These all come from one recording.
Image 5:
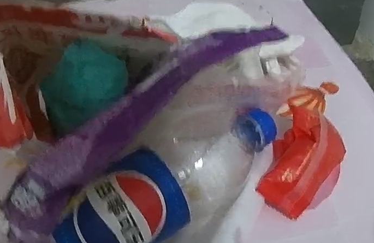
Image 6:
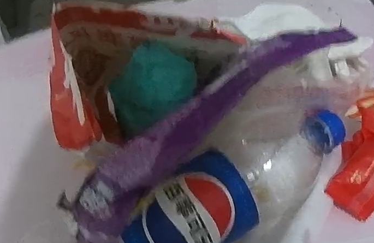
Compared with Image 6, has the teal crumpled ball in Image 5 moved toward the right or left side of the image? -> Left
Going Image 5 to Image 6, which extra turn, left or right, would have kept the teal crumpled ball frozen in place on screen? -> Right
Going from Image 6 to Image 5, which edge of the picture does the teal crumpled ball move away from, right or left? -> Right
